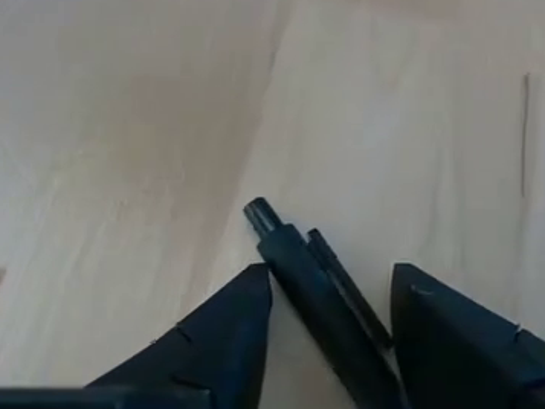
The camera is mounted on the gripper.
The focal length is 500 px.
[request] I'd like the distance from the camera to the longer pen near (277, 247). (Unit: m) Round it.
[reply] Around 0.10 meters.
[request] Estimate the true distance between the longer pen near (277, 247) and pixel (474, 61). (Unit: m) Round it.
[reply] Approximately 0.07 meters.
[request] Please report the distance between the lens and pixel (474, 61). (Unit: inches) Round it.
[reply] 5 inches or so.
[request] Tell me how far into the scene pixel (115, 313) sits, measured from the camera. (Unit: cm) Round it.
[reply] It's 11 centimeters away.
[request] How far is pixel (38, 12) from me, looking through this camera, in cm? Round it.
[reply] Roughly 14 centimeters.
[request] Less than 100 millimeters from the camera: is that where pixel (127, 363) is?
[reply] Yep
